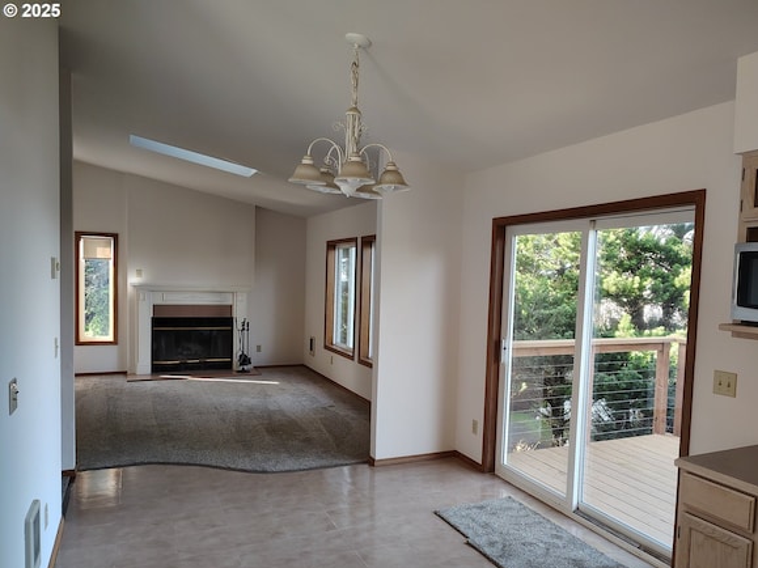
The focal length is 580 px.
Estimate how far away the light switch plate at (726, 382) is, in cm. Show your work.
Endpoints: (724, 371), (724, 396)
Real span ≈ 11.7 cm
Span in pixels = 396 - 371 = 25 px
Depth = focal length · real span / span in pixels = 580 · 11.7 / 25 = 271.4 cm
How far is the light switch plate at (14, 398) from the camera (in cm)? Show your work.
Endpoints: (14, 377), (13, 413)
Real span ≈ 12.3 cm
Span in pixels = √((14 - 13)² + (413 - 377)²) = 36 px
Depth = focal length · real span / span in pixels = 580 · 12.3 / 36 = 198.2 cm
